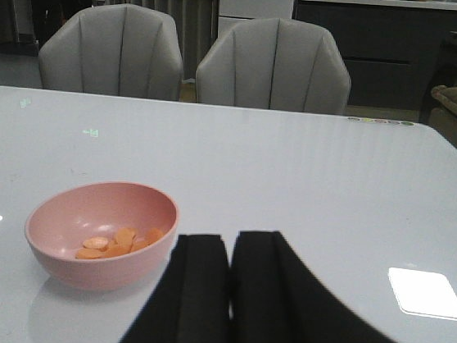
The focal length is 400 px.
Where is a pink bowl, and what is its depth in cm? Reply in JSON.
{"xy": [85, 212], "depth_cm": 41.5}
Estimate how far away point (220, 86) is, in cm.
128.3
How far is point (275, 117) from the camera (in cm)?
85.6
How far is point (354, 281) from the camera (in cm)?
39.3
